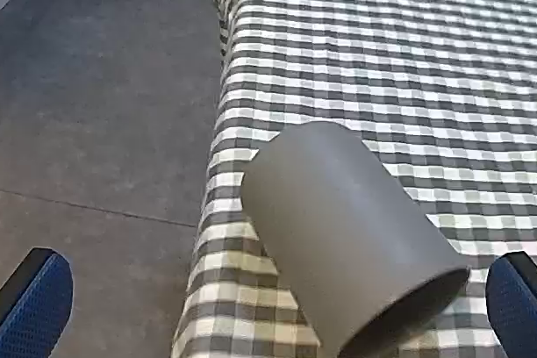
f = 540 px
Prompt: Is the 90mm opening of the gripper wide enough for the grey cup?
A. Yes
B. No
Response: A

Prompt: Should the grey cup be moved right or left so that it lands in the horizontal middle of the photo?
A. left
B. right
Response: A

